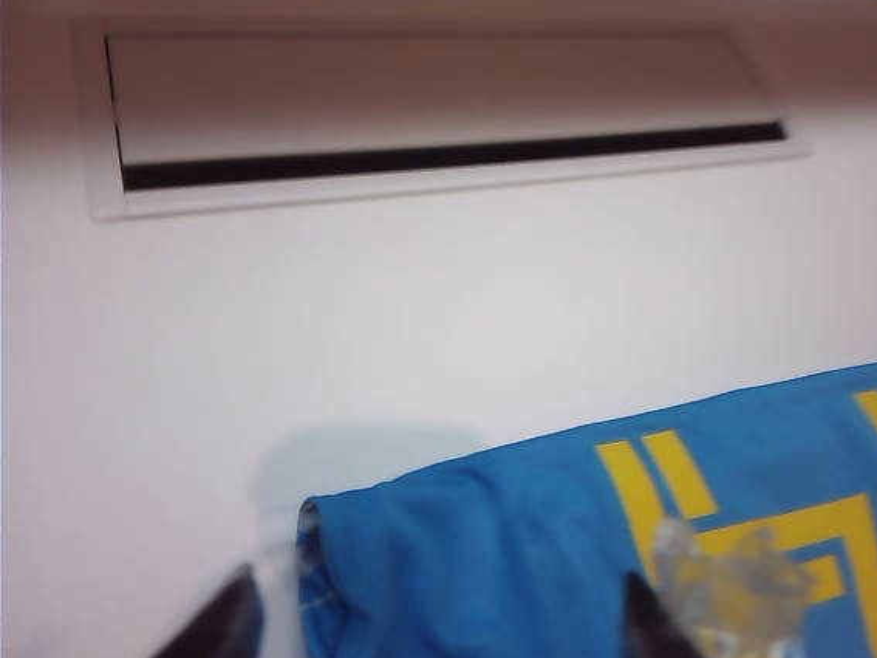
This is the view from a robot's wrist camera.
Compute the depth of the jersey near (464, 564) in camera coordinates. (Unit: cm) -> 24.6
